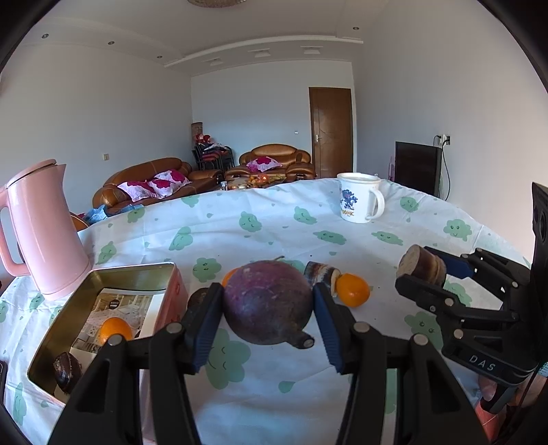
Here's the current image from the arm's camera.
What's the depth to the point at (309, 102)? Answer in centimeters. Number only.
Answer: 358.7
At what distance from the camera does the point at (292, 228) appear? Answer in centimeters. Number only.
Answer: 41.3
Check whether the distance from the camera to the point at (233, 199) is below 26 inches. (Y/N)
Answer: Y
